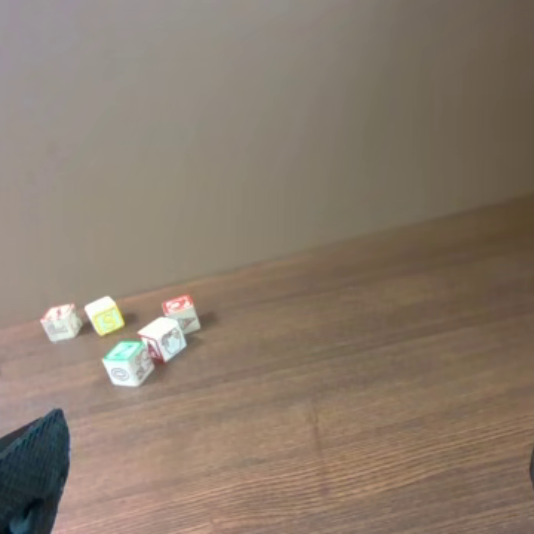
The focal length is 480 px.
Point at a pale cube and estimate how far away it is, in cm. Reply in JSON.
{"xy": [129, 365], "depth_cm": 43.4}
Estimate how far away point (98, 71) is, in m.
0.520
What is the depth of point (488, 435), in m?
0.316
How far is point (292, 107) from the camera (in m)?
0.571
